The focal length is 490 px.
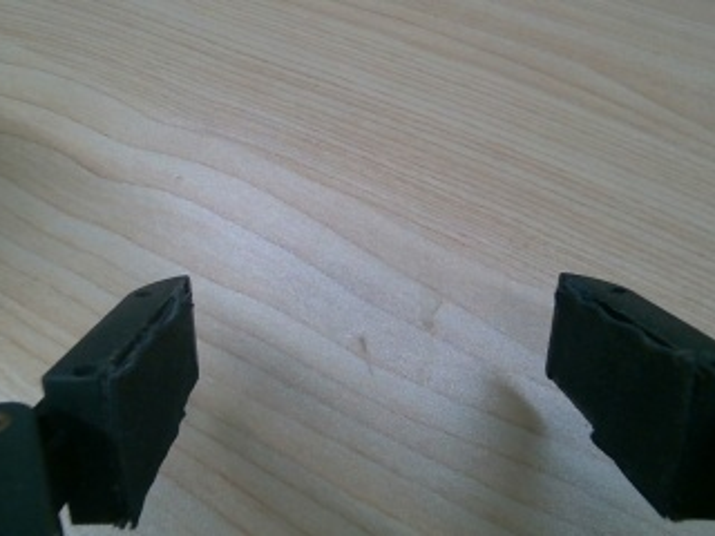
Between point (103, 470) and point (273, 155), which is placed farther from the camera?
point (273, 155)

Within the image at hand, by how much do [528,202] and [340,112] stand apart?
66 mm

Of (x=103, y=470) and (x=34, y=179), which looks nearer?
(x=103, y=470)

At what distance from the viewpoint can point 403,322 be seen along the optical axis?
0.12 meters

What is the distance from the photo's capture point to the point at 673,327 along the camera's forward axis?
7.3 centimetres

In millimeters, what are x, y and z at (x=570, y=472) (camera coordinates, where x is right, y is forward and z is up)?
(46, 106, -44)

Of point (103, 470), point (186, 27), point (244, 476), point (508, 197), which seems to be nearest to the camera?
point (103, 470)

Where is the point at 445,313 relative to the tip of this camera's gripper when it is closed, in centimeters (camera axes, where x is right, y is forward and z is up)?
(2.0, 1.1, -0.5)

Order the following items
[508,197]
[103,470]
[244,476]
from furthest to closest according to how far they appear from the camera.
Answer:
[508,197] → [244,476] → [103,470]

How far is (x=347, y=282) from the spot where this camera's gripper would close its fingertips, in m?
0.02

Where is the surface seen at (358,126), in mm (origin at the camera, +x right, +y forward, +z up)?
(0, 158, 46)

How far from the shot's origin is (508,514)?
102mm

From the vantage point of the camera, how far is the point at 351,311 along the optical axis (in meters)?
0.12

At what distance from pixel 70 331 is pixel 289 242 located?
0.197 feet

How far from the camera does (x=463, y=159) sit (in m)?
0.15

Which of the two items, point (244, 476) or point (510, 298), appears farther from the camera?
point (510, 298)

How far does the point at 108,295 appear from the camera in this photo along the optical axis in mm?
123

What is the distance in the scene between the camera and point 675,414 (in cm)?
6.6

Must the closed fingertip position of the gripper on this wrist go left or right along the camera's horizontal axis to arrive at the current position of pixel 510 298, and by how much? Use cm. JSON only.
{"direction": "right", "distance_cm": 3.7}

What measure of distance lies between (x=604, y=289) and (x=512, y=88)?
0.11m

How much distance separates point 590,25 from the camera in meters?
0.19

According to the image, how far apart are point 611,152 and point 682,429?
11.3cm

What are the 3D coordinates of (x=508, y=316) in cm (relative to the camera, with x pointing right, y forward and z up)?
(3.8, 12.5, -1.2)

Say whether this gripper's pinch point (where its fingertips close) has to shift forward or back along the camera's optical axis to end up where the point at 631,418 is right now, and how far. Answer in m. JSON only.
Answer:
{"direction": "back", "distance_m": 0.038}

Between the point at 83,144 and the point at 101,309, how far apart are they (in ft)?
0.20

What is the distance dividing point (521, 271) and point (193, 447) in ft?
0.30

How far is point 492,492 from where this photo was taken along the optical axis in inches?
4.08
